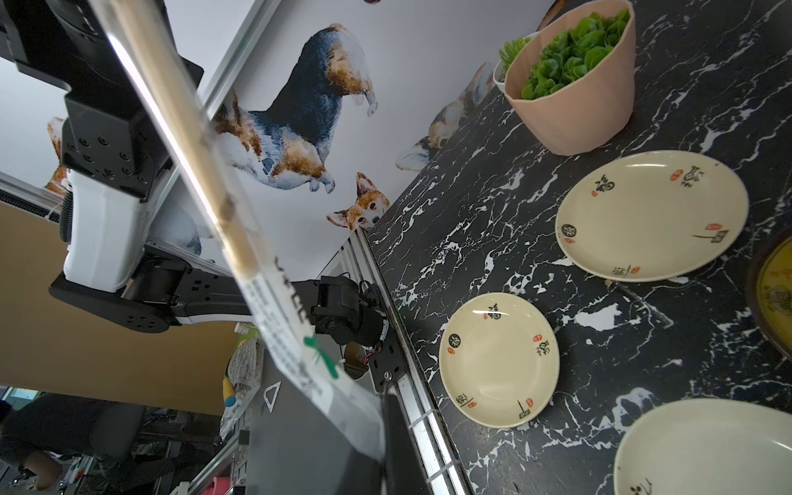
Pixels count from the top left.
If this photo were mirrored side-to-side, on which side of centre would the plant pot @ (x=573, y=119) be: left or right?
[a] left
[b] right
[a]
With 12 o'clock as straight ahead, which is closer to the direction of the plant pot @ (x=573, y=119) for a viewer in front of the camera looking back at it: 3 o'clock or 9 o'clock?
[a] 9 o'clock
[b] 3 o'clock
[a]
